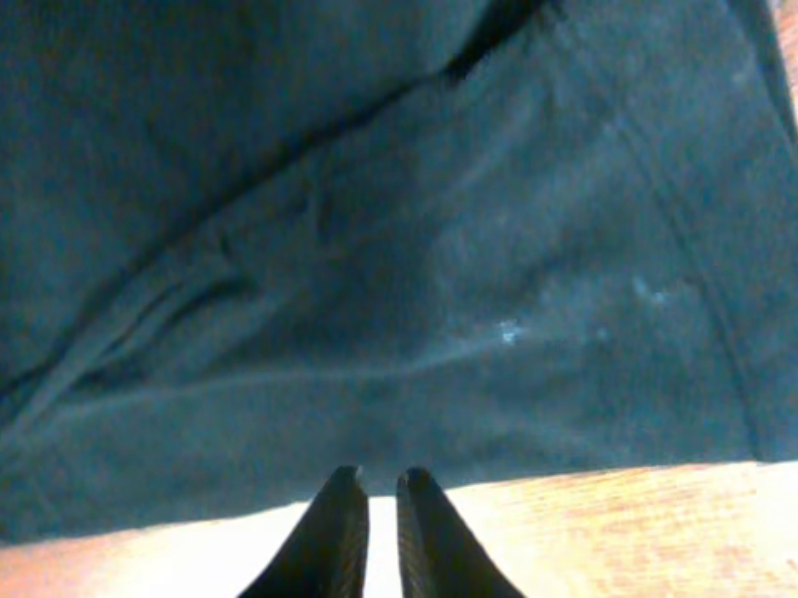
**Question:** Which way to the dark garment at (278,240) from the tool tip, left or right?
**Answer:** The answer is left.

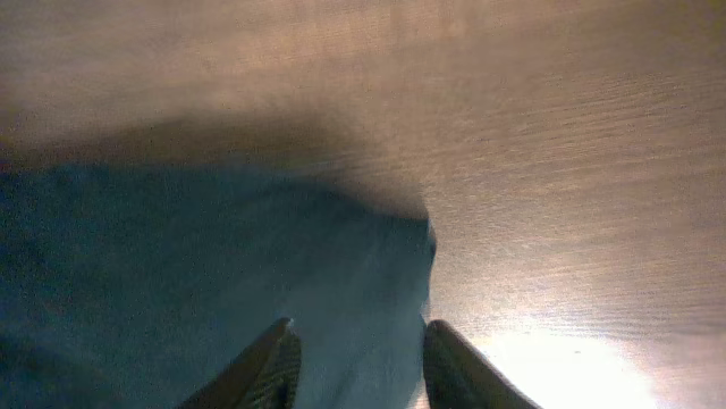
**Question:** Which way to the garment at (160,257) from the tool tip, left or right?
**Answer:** The answer is left.

